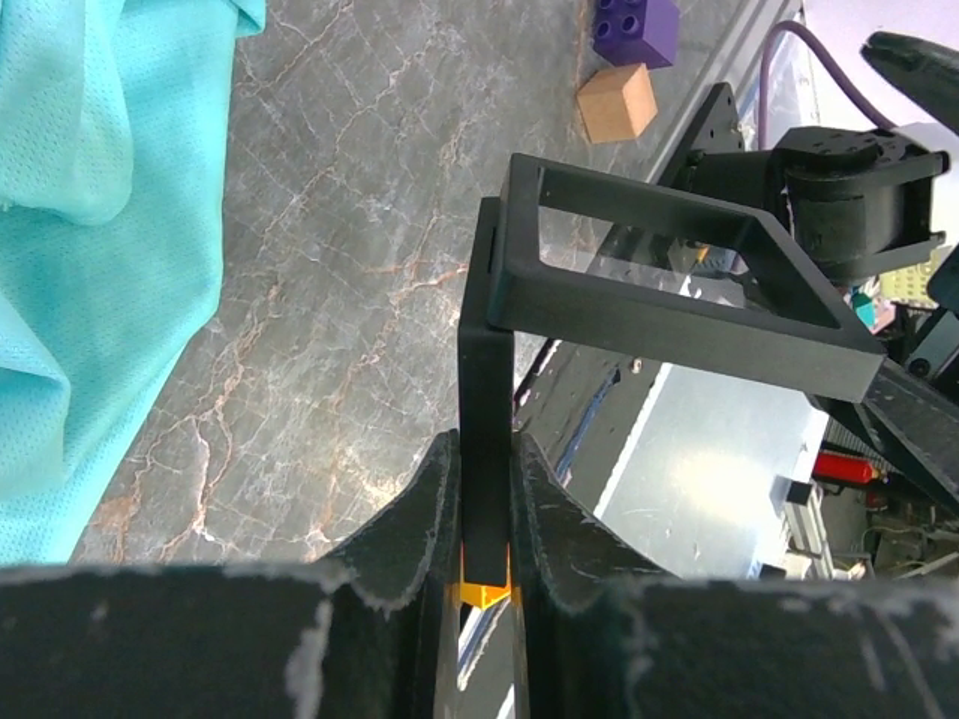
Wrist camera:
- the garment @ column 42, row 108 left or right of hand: Left
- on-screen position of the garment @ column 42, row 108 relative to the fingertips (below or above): Above
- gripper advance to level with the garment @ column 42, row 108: 4.7 centimetres
